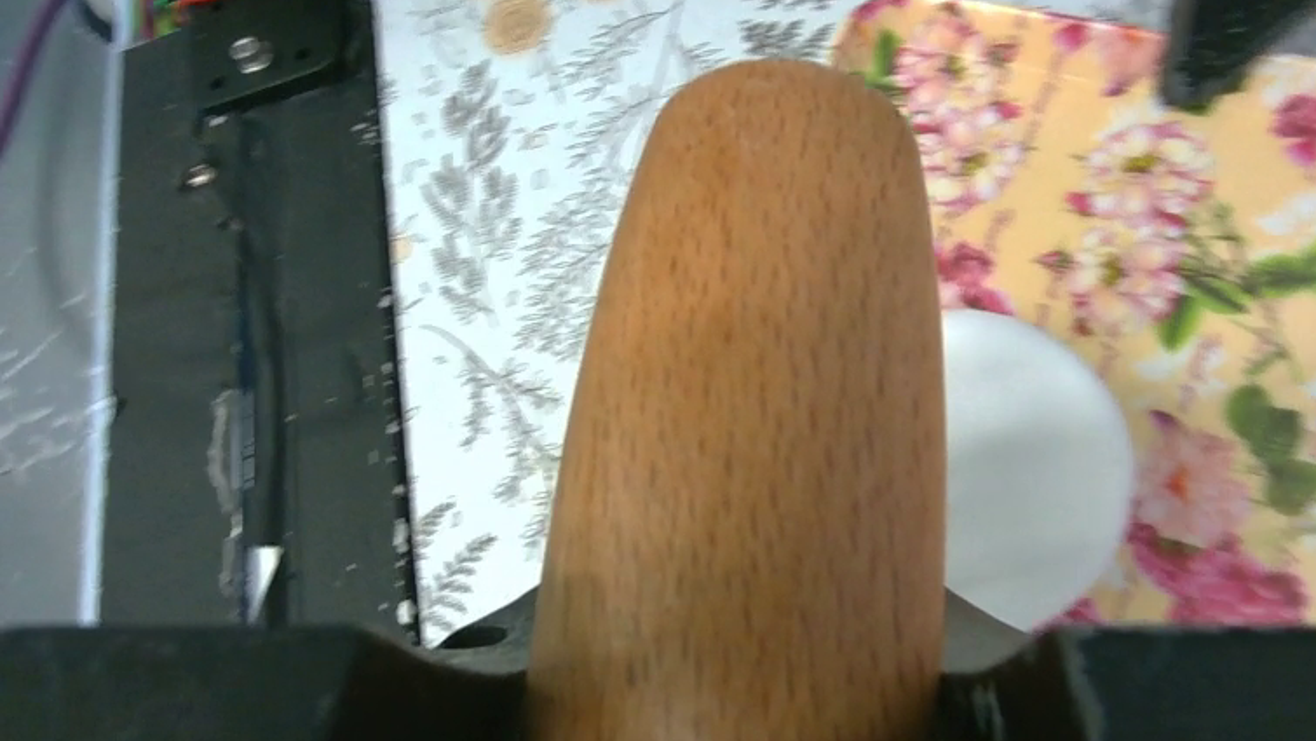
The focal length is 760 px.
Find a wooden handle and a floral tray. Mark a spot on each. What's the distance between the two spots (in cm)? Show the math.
Wooden handle: at (741, 614), depth ~ 5.5 cm
Floral tray: at (1234, 246), depth ~ 22.3 cm
Difference in the image plane ~ 15.9 cm
Depth difference = 22.3 - 5.5 = 16.8 cm
Distance = sqrt(difference in the image plane**2 + depth difference**2) = sqrt(15.9**2 + 16.8**2) = 23.1 cm
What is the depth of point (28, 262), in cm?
31.6
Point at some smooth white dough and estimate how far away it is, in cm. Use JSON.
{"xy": [1034, 421], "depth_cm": 19.2}
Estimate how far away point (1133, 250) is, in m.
0.228
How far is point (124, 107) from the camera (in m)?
0.326
